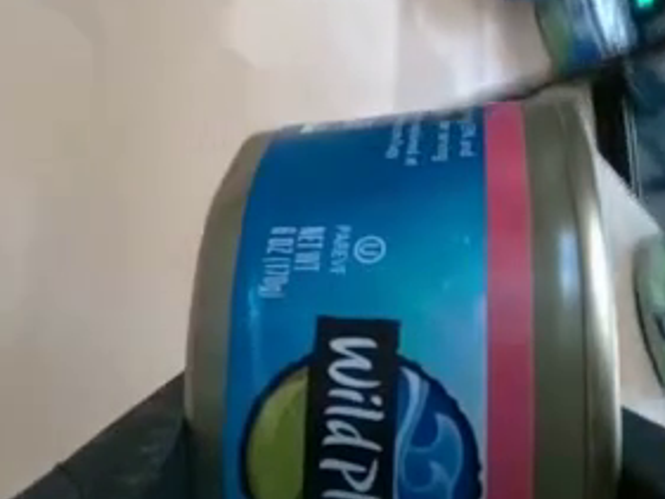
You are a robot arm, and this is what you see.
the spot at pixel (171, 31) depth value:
0.22 meters.
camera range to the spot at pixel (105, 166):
0.19 meters.
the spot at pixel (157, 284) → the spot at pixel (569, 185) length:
0.14 meters.
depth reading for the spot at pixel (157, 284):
0.20 meters.
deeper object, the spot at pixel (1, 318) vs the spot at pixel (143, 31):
The spot at pixel (143, 31).
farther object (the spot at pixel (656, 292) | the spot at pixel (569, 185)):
The spot at pixel (656, 292).
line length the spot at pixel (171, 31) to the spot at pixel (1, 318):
0.10 meters.
